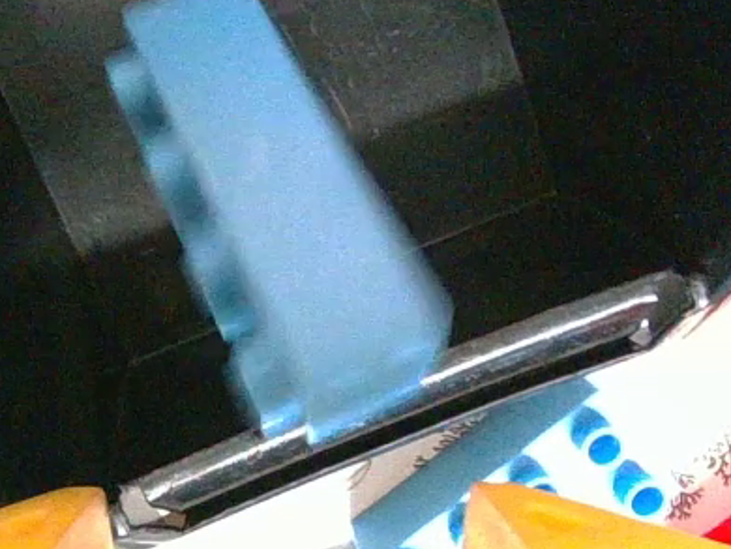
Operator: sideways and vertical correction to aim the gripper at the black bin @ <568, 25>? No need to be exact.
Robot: 5 centimetres to the right / 5 centimetres up
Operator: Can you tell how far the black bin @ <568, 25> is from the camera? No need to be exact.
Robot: 12 centimetres
